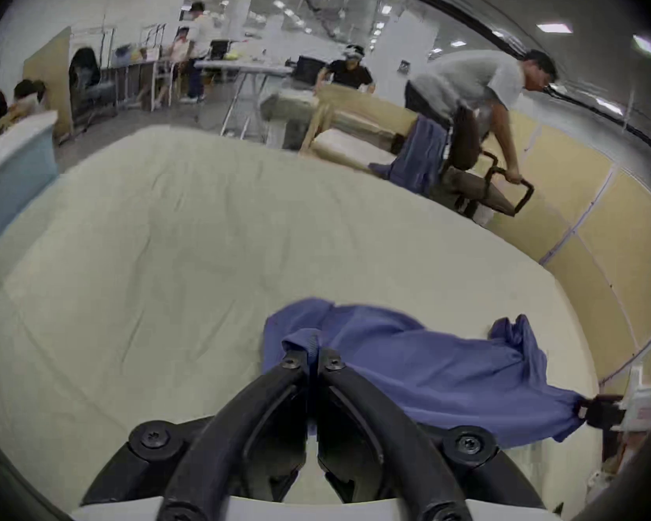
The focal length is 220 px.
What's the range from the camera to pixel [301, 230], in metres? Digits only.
0.37
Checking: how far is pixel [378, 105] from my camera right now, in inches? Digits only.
23
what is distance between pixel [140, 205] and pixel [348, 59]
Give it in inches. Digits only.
111
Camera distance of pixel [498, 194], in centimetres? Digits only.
93
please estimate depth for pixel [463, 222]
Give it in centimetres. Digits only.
65
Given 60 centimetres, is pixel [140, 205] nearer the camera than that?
Yes
